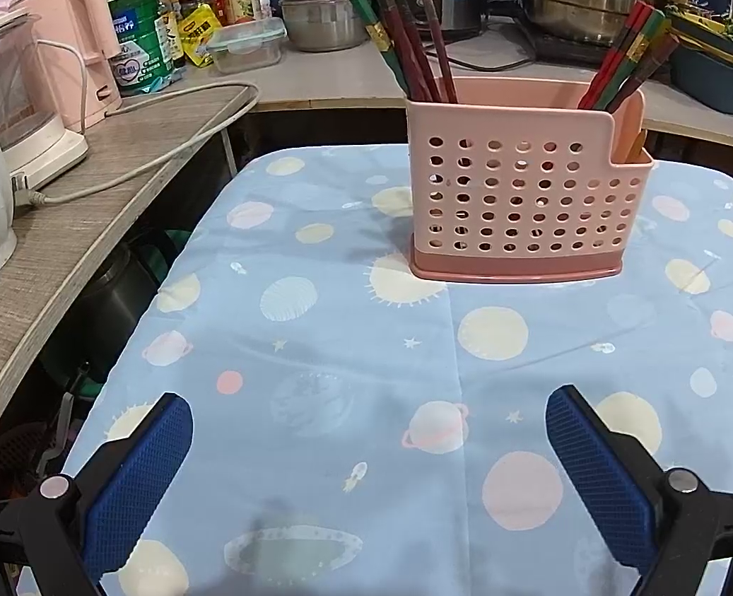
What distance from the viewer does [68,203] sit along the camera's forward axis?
1.198 ft

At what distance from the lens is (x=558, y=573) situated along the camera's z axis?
182 millimetres

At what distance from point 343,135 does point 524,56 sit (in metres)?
0.38

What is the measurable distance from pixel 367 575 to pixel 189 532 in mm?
105

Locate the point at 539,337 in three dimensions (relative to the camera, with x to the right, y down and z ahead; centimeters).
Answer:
(12.2, 2.9, 29.1)

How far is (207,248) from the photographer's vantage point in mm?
393

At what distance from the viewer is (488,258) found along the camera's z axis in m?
0.32

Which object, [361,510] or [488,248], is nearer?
[361,510]

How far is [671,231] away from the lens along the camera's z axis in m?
0.36

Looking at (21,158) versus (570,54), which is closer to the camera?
(21,158)

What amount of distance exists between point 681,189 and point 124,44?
2.864 feet

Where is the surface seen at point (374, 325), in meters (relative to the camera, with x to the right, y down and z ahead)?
(0.006, 0.020, 0.314)

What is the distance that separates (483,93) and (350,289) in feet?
0.60

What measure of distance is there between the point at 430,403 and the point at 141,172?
0.35 metres

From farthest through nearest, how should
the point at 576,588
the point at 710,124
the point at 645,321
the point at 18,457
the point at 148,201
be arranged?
the point at 710,124, the point at 18,457, the point at 148,201, the point at 645,321, the point at 576,588

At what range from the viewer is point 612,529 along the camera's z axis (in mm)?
71

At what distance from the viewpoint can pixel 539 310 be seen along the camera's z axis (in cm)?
30.8

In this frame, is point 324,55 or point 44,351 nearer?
point 44,351

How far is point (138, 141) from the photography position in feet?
1.47

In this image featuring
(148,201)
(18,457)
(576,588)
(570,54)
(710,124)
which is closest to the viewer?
(576,588)

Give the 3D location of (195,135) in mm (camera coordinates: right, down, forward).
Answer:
(-194, -181, 439)

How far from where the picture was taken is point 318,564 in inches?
7.91

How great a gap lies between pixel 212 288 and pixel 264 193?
0.478 feet
